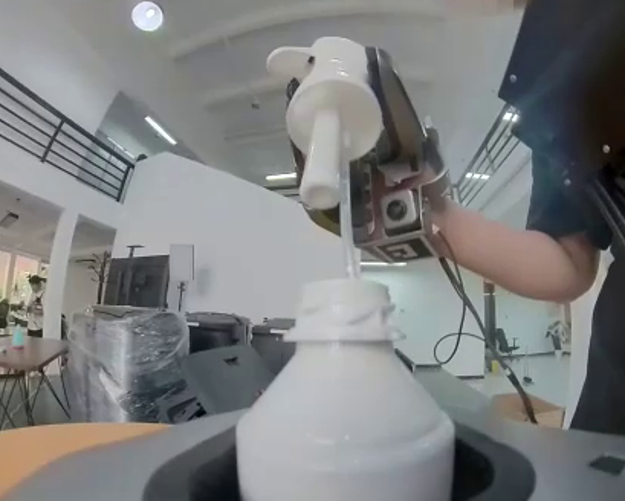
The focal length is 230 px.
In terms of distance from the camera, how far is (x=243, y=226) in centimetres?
356.4

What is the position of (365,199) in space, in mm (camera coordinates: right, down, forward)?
(58, -58, 252)

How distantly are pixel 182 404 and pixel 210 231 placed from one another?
3.058 m

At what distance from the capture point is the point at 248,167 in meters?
9.141

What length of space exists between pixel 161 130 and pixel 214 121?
1.820 m

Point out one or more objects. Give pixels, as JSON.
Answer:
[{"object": "white spray bottle", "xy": [343, 466]}, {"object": "thin dip tube", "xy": [352, 245]}]

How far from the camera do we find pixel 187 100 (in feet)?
19.639

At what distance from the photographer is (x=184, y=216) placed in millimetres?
3893

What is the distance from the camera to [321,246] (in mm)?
3211

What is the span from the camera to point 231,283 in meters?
3.338

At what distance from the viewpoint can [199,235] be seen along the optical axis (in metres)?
3.698

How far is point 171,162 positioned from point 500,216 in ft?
19.902

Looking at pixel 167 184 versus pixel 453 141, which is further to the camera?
pixel 453 141

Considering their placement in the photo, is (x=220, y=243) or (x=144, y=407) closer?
(x=144, y=407)

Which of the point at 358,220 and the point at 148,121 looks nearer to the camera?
the point at 358,220

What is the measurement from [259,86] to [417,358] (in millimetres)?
8590

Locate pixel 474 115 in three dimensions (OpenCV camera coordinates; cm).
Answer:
(438.5, -401.6, 527.0)

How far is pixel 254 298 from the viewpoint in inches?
125.80
